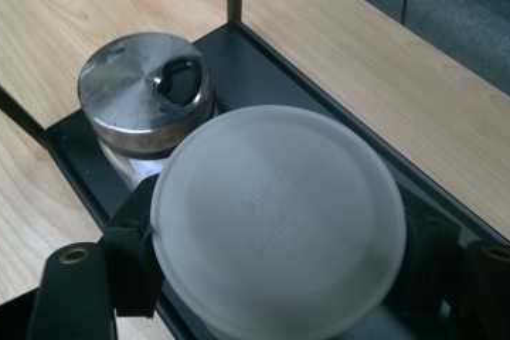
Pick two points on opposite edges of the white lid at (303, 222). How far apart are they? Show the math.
Physical size ~ 6.0 cm
Edge pixels: (152, 222), (404, 222)
Apparent size = 404 - 152 = 252 px
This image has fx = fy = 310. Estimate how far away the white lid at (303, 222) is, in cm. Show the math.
Depth = focal length * physical size / apparent size = 310 * 6.0 / 252 = 7.4 cm
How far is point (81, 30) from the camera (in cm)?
30.8
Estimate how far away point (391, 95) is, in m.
0.280
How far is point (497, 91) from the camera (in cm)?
28.3
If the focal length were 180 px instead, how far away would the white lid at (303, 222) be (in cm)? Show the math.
Depth = focal length * physical size / apparent size = 180 * 6.0 / 252 = 4.3 cm
